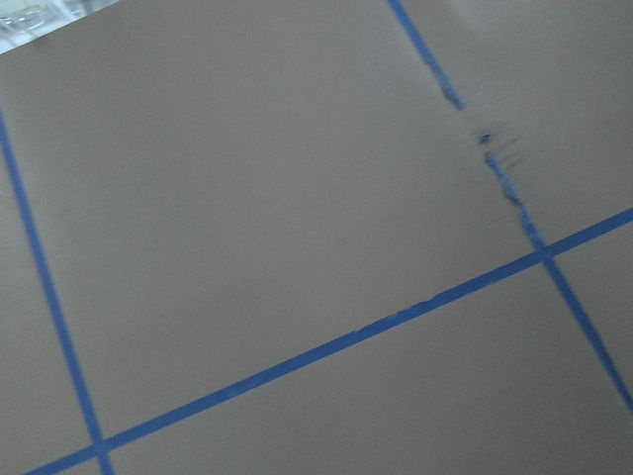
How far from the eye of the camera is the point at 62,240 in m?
0.42

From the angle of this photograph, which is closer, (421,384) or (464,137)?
(421,384)

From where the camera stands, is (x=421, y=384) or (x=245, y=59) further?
(x=245, y=59)

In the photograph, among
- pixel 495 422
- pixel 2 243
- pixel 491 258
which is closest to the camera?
pixel 495 422

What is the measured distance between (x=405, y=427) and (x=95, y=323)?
0.910 feet

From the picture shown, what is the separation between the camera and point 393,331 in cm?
37.8

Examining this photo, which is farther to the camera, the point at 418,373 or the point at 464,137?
the point at 464,137

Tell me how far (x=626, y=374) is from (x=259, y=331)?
0.958 ft

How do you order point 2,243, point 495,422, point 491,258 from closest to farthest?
point 495,422, point 491,258, point 2,243

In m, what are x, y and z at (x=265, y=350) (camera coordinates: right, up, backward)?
(-0.043, -0.093, -0.385)

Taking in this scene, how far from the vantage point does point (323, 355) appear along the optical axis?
38.0 cm

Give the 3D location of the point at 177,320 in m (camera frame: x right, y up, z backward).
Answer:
(-0.120, -0.069, -0.397)

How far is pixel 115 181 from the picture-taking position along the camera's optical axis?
1.410 feet

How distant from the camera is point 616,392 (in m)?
0.35

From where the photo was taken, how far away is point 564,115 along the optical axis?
1.322 ft

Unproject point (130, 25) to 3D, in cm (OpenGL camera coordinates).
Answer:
(-18.9, 21.7, -46.4)

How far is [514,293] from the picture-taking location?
0.38 meters

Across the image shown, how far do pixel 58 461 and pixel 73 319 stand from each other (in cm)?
11.8

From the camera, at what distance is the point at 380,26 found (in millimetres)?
438

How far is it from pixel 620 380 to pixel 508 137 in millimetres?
216

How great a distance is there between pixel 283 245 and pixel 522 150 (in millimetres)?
224

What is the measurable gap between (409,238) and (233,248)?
153mm

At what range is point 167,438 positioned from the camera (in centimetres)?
37.8
